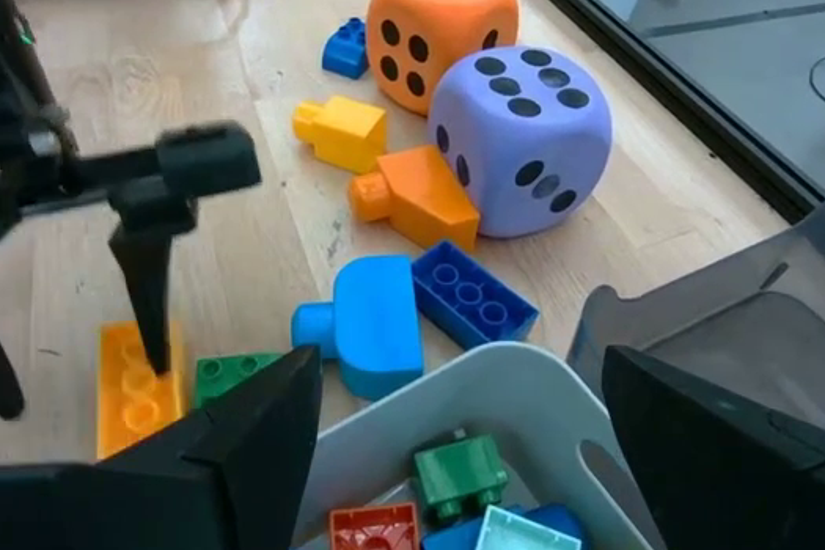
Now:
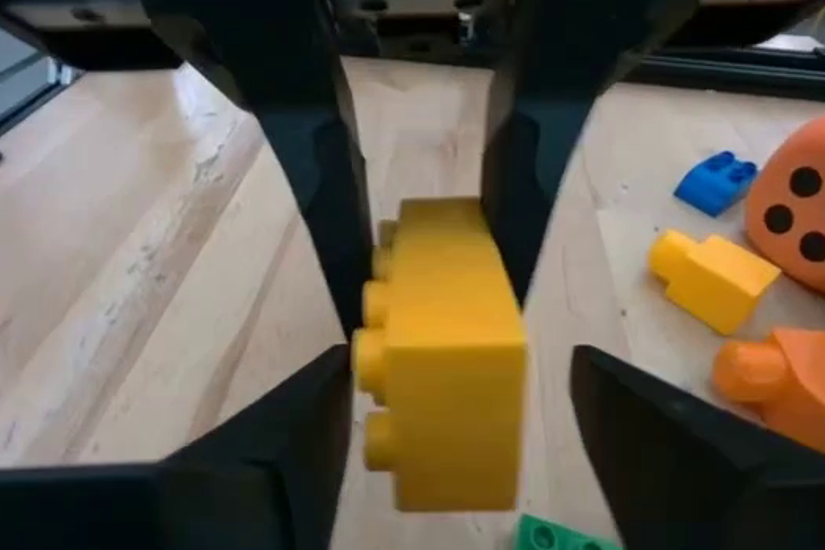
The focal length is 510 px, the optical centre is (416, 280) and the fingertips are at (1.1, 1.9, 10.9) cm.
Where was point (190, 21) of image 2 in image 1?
out of view
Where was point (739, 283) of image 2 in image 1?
[353, 130]
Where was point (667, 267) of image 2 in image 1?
[307, 135]
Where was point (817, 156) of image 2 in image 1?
[387, 9]
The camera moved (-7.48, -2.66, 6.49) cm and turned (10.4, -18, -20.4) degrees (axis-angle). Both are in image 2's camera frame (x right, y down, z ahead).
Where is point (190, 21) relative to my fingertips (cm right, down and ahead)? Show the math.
In image 1: out of view, so can't triangulate
Depth ≈ 9.1 cm
Right of the camera = (x - centre x) · depth / focal length = (190 - 416) · 9.1 / 510 = -4.0 cm
Down from the camera = (y - centre y) · depth / focal length = (21 - 280) · 9.1 / 510 = -4.6 cm
Offset = (right, down, depth) - fingertips = (-4.0, -4.6, 9.1) - (1.1, 1.9, 10.9) = (-5.1, -6.5, -1.8) cm
If I closed now, would that point be between the fingertips? no
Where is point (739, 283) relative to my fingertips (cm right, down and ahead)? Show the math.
In image 1: (353, 130)
Lens distortion: small
Without the rotation = (353, 130) rotated by (-10.4, 18, 20.4) degrees = (551, 239)
Parallax in x = 551 - 739 = -188 px
Pixels from centre = 551 - 416 = 135 px
Depth = (focal length · move right - pixels from centre · move ahead) / parallax = (510 · (-7.48) - 135 · 6.49) / (-188) = (-3814.8 - 876.15) / (-188) = -4690.95 / (-188) = 25.0 cm
Right of the camera = (x - centre x) · depth / focal length = (739 - 416) · 25.0 / 510 = 15.8 cm
Down from the camera = (y - centre y) · depth / focal length = (283 - 280) · 25.0 / 510 = 0.1 cm
Offset = (right, down, depth) - fingertips = (15.8, 0.1, 25.0) - (1.1, 1.9, 10.9) = (14.7, -1.8, 14.1) cm
If I closed now, would that point be between the fingertips? no
